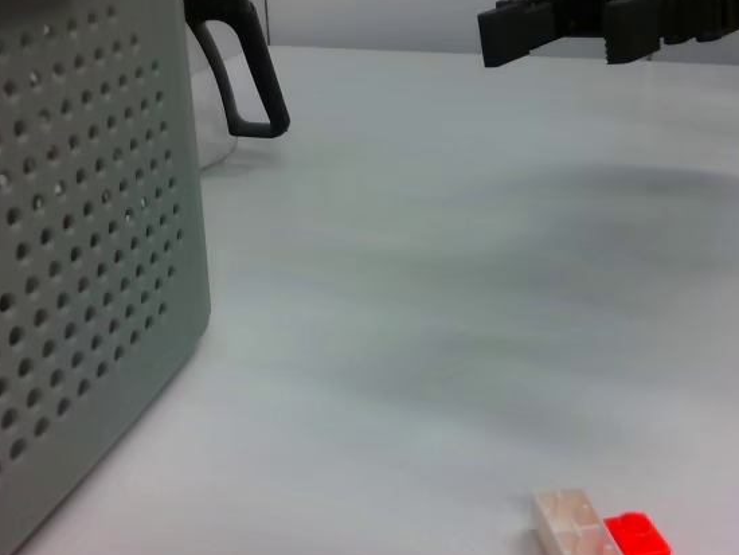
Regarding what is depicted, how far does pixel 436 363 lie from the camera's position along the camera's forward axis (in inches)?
13.00

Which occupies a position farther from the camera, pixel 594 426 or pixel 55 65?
pixel 594 426

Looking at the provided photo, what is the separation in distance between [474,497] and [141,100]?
16.7 centimetres

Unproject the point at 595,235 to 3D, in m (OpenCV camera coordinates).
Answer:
(0.118, -0.022, 0.434)

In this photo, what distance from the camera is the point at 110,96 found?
24.7cm

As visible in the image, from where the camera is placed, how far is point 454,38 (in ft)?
2.802

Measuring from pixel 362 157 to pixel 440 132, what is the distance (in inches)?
2.93

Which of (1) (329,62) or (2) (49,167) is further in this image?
(1) (329,62)

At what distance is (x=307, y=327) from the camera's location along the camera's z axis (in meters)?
0.356

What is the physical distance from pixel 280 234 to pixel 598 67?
42.7 cm

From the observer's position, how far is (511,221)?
45.4cm

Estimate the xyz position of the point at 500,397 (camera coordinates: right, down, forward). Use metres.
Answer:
(0.049, 0.045, 0.309)

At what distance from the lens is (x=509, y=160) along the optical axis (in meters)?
0.539

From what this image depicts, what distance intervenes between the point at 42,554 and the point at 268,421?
87 mm

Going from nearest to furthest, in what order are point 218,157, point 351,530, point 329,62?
point 351,530 < point 218,157 < point 329,62

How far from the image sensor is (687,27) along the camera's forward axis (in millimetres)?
266

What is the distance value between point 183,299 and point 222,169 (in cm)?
24.1

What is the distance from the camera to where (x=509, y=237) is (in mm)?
434

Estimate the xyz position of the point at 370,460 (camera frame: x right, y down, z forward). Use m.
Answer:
(0.000, 0.062, 0.278)

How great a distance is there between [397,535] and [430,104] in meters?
0.466

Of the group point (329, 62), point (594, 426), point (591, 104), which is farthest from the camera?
point (329, 62)

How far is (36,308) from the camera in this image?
0.224 m

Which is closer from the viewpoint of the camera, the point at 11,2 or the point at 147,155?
the point at 11,2
